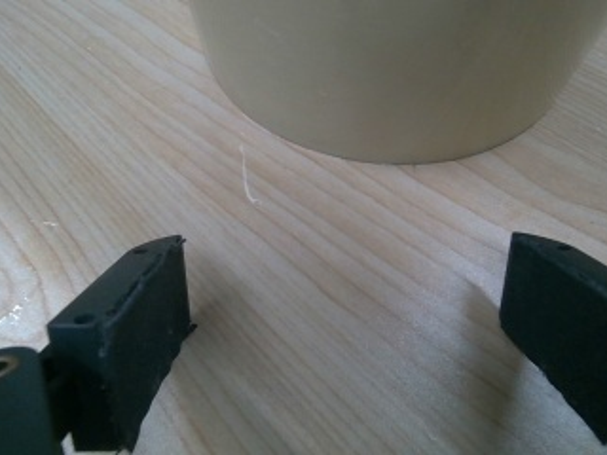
Operator: Would you say the surface at <386, 338> lies more than 20 centimeters from where the camera is? Return a boolean.
Robot: False
Operator: Please verify whether the lens is less than 3.8 centimeters from the cream container at pixel <399, 65>. Return a boolean.
Robot: False
Operator: In terms of distance to the camera, which is greater: the surface at <192, 241> or the surface at <482, 27>? Answer in a sentence.
Robot: The surface at <192, 241> is the farther one.
Operator: At what distance from the camera does the surface at <439, 160> appear? Answer in a sentence.
Robot: I'd estimate 12.5 centimeters.
Operator: How far into the scene is the surface at <469, 368>, counting from the camera? Tell me briefly.
Robot: Somewhere near 9.6 centimeters.
